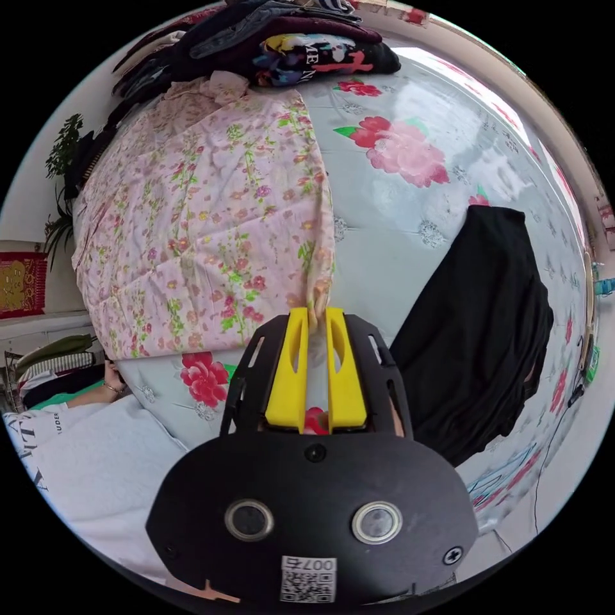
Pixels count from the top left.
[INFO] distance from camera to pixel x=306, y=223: 210 mm
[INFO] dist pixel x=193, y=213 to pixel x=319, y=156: 210 mm
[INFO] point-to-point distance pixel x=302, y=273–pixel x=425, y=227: 189 mm
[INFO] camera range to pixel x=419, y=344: 210 mm
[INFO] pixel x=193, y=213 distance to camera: 222 mm
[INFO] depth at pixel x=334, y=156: 209 mm
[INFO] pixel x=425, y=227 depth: 206 mm
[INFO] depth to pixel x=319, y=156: 201 mm
